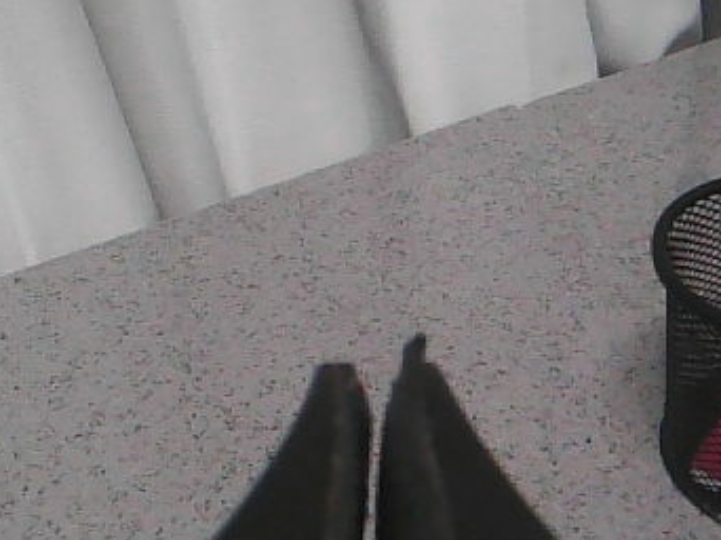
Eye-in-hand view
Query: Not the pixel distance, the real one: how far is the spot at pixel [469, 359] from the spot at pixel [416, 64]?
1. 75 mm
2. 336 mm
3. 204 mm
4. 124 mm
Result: 3.
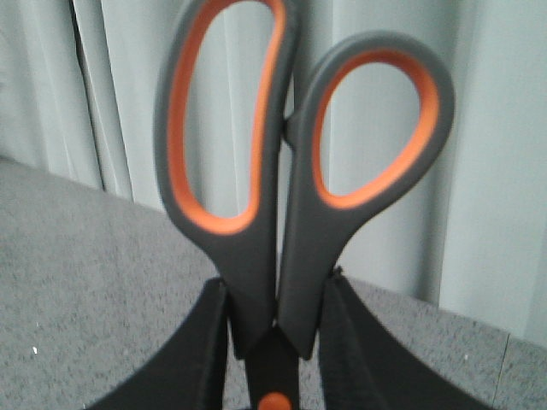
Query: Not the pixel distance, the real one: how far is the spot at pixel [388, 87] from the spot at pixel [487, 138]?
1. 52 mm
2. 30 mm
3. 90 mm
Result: 3.
